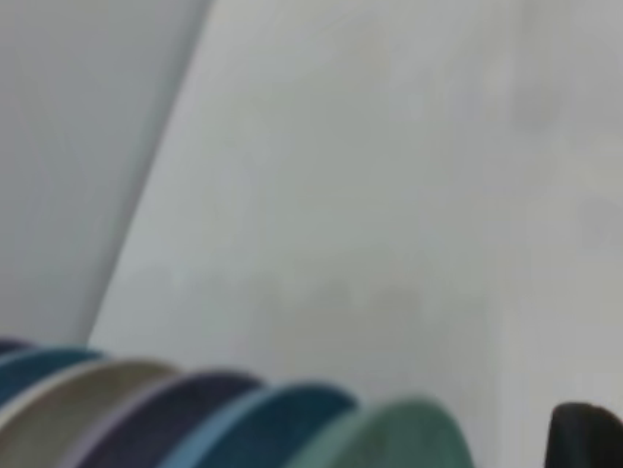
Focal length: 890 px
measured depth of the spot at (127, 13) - 56.1 cm
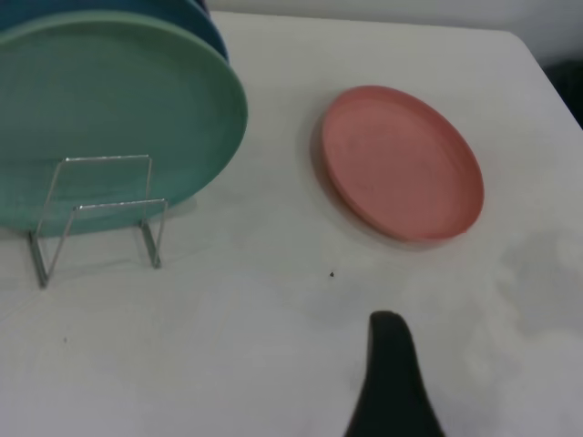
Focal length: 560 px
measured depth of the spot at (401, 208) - 58.3 cm
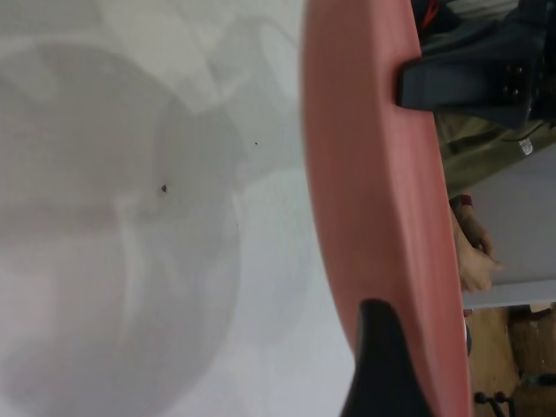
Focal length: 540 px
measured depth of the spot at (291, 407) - 39.5 cm
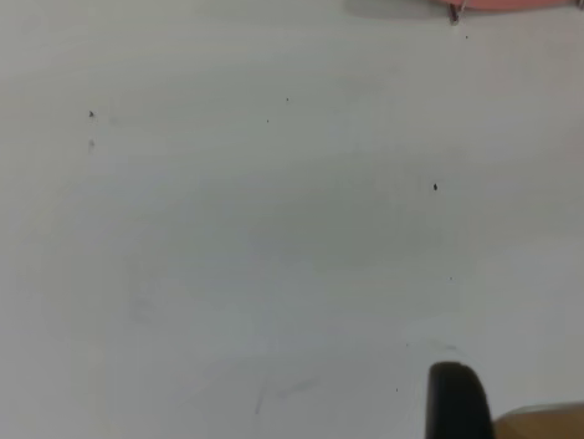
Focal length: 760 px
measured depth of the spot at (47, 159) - 47.4 cm
